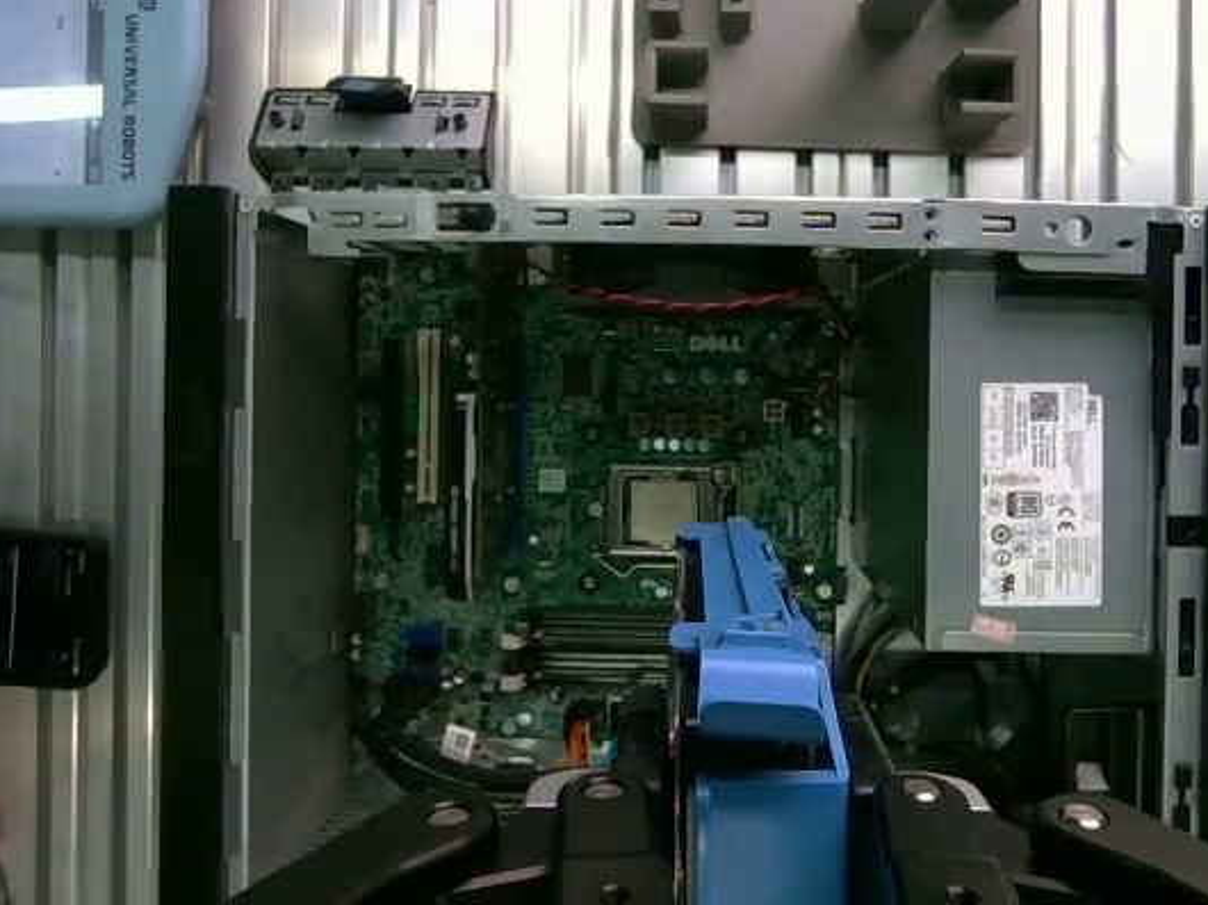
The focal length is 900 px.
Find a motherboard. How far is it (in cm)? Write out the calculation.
Pixel: (550, 425)
Edge pixels: (359, 504), (838, 516)
Size in the image = √((838 − 359)² + (516 − 504)²) = 479 px
True size ≈ 24.0 cm
Distance from the camera = focal length × true size ÷ size in the image = 900 × 24.0 ÷ 479 = 45.1 cm
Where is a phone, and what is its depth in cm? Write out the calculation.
Pixel: (35, 584)
Edge pixels: (36, 530), (36, 687)
Size in the image = 687 − 530 = 157 px
True size ≈ 8.1 cm
Distance from the camera = focal length × true size ÷ size in the image = 900 × 8.1 ÷ 157 = 46.4 cm
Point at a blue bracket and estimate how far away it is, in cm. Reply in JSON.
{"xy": [769, 826], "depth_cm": 12.1}
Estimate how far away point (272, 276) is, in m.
0.326
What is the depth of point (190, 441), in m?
0.297
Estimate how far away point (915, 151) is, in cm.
46.4
